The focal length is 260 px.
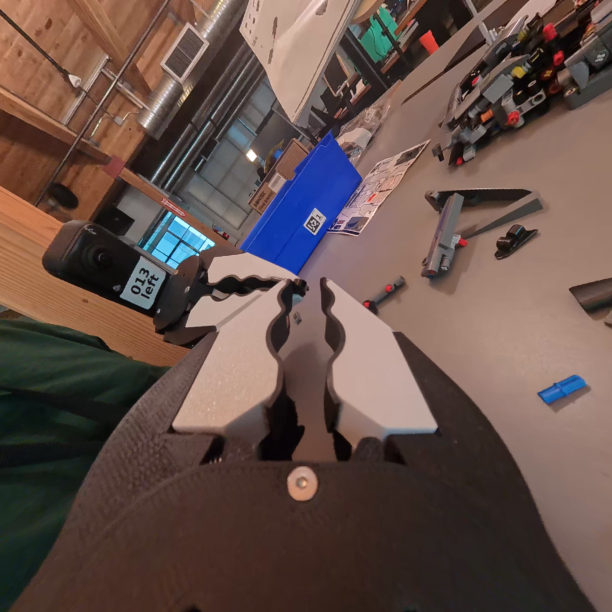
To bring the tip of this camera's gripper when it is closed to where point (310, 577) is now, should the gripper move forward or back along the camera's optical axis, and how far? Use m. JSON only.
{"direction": "back", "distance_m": 0.114}

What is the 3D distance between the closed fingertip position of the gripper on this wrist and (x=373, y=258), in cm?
16.7

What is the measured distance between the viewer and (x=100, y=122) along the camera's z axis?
4021 mm

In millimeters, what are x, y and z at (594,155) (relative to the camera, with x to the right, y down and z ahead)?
(173, -90, 154)

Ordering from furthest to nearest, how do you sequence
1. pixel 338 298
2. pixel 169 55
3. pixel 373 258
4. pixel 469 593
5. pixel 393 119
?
pixel 169 55 > pixel 393 119 > pixel 373 258 > pixel 338 298 > pixel 469 593

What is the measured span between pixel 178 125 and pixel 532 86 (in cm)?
625.5

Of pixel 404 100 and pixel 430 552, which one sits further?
pixel 404 100

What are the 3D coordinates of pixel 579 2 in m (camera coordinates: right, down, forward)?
(0.206, -0.228, 0.193)

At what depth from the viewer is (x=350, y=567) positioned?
1.57 inches

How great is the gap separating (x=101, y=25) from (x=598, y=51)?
14.317 feet

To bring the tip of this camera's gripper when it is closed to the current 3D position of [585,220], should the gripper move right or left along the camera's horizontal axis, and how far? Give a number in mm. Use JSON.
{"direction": "right", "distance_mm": 149}

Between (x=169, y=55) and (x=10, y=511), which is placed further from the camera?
(x=169, y=55)

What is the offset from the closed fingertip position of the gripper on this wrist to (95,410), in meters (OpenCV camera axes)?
(-0.175, 0.101, 0.060)

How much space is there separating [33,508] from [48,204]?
5650mm

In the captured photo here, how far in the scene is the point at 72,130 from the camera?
3.622m

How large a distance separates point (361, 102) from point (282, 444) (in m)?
2.995

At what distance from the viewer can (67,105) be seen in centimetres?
336.7

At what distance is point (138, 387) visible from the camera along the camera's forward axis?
26.6 cm

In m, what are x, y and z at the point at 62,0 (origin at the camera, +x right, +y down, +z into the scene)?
(-2.460, -3.090, 2.599)

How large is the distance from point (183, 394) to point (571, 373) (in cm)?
15.0

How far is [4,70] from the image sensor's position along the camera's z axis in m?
2.547

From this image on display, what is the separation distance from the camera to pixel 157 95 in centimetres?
374.8

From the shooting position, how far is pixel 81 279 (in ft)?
0.591

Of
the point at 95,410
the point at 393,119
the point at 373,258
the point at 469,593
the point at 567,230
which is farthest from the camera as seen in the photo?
the point at 393,119

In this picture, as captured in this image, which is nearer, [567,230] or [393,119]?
[567,230]

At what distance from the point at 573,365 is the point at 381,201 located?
31.1 cm

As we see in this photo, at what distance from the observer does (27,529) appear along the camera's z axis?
0.138 meters
